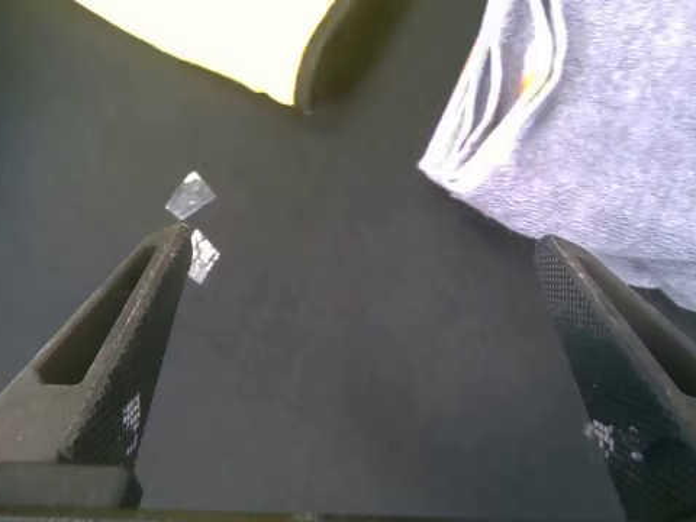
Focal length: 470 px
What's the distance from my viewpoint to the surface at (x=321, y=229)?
267 millimetres
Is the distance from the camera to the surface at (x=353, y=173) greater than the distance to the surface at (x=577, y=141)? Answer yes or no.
yes
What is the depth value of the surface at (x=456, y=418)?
268 millimetres
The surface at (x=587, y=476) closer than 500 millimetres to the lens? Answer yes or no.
yes
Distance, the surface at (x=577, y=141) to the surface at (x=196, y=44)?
198 millimetres
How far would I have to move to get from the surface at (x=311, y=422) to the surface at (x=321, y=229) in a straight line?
115 millimetres
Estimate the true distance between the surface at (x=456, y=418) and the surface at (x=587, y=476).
77 millimetres
